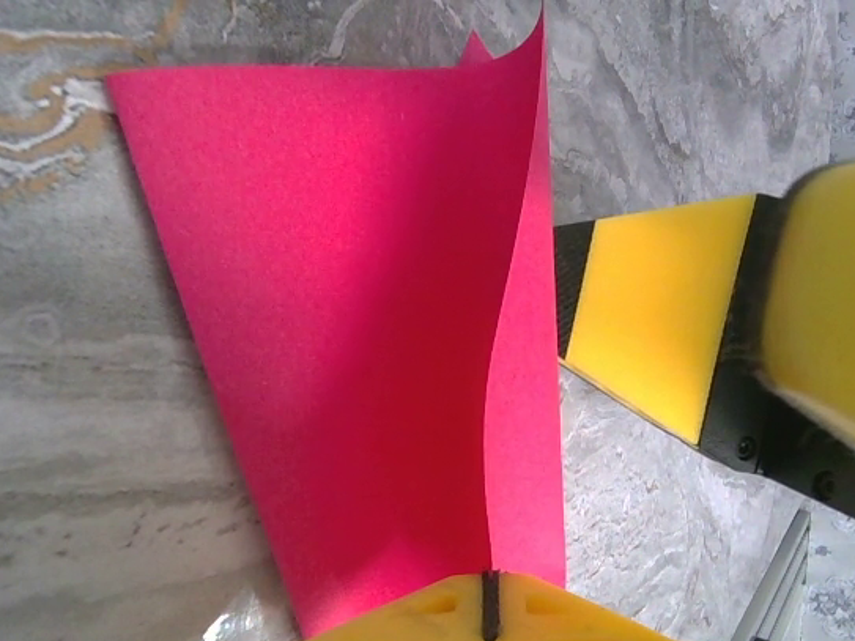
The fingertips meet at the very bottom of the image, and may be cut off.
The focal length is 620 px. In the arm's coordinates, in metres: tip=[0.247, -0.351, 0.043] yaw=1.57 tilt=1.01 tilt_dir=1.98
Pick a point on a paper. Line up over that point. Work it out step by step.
Paper: pixel (351, 219)
Going straight down, the gripper lands at: (391, 580)
Offset right in the picture ≈ -0.006 m
Offset up in the picture ≈ 0.059 m
Picture right, in the arm's axes = (cos(yaw), sin(yaw)) = (cos(1.57), sin(1.57)) = (0.001, 1.000)
Picture up, in the arm's axes = (-sin(yaw), cos(yaw)) = (-1.000, 0.001)
Move = offset right × picture right + offset up × picture up = -0.006 × (0.001, 1.000) + 0.059 × (-1.000, 0.001) = (-0.059, -0.006) m
New position = tip + move = (0.247, -0.351) + (-0.059, -0.006) = (0.188, -0.357) m
Distance to move = √((-0.059)² + (-0.006)²) = 0.059 m
Already lined up (within 0.02 m)? 0.059 ≥ 0.02, so no
